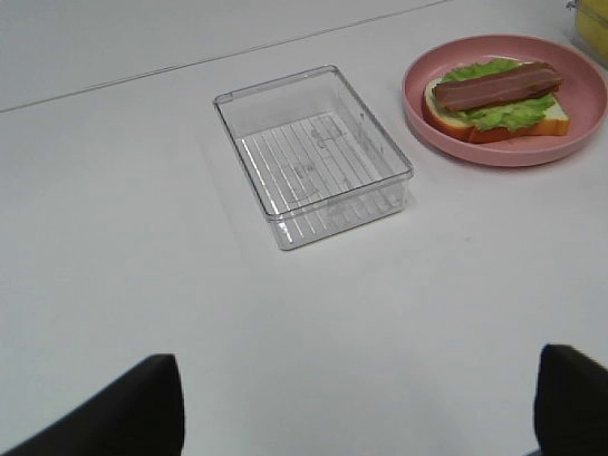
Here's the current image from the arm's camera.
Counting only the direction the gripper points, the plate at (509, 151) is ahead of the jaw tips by 405 millimetres.
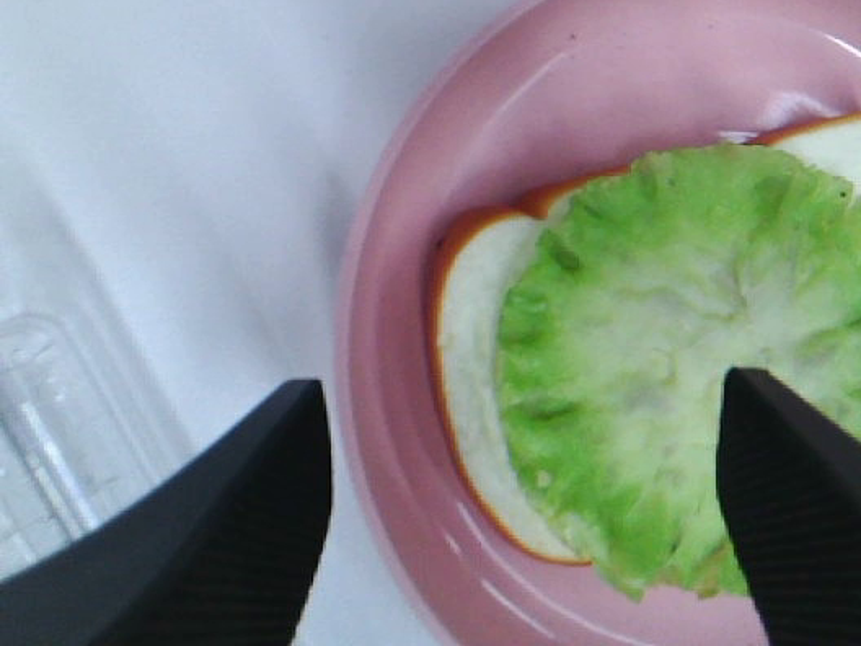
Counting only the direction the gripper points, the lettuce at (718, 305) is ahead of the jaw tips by 80 millimetres.
